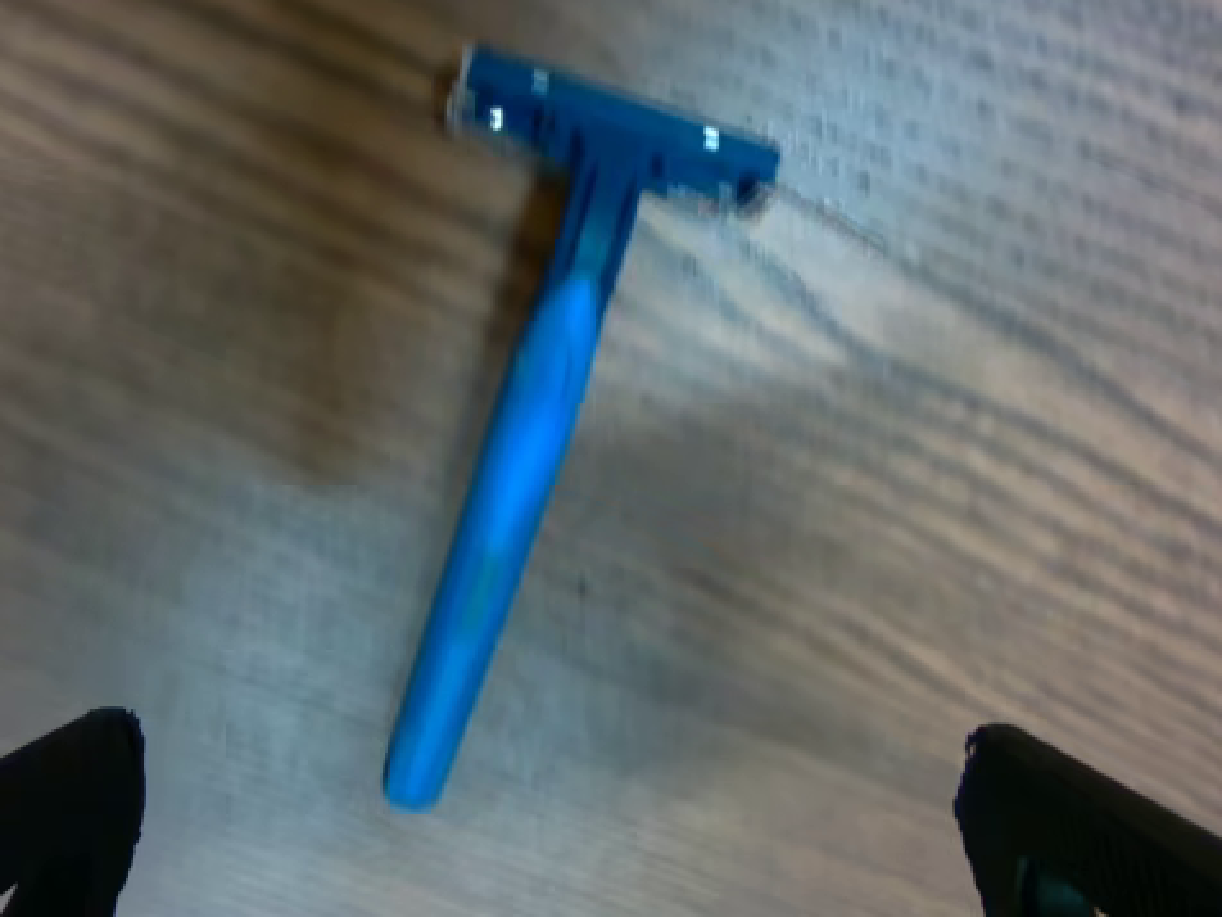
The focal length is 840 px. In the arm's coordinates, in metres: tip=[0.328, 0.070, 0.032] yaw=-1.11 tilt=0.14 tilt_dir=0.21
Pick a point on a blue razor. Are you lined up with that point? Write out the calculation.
Blue razor: at (625, 147)
Where the gripper would land: (542, 579)
Offset right in the picture ≈ 0.011 m
Offset up in the picture ≈ 0.066 m
Picture right, in the arm's axes = (cos(yaw), sin(yaw)) = (cos(-1.11), sin(-1.11)) = (0.445, -0.896)
Picture up, in the arm's axes = (-sin(yaw), cos(yaw)) = (0.896, 0.445)
Move = offset right × picture right + offset up × picture up = 0.011 × (0.445, -0.896) + 0.066 × (0.896, 0.445) = (0.064, 0.020) m
Target = tip + move = (0.328, 0.070) + (0.064, 0.020) = (0.392, 0.090) m
Length of the move = √(0.064² + 0.020²) = 0.067 m
Lined up (within 0.02 m)? 0.067 ≥ 0.02, so no
